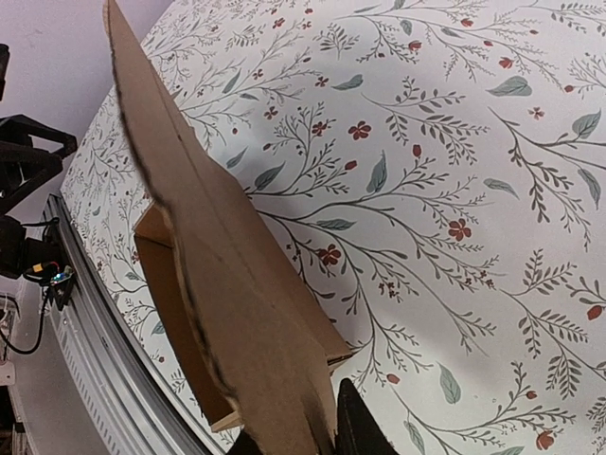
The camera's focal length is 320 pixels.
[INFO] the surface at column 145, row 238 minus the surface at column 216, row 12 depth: -14.9 centimeters
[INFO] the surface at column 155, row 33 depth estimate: 50.9 centimeters
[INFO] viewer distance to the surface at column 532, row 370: 14.0 centimeters
